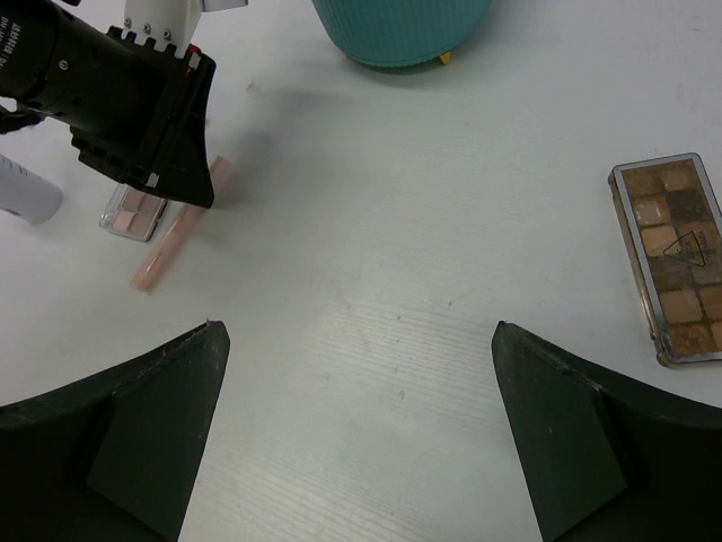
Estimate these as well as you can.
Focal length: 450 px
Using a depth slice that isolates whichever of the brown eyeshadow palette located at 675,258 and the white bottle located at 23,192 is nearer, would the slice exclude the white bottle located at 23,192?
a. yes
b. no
a
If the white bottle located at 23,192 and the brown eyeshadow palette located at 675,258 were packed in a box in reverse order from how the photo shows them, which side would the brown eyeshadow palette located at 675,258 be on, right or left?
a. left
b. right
a
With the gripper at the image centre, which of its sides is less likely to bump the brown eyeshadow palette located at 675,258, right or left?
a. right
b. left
b
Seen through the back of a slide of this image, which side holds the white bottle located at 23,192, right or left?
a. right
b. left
a
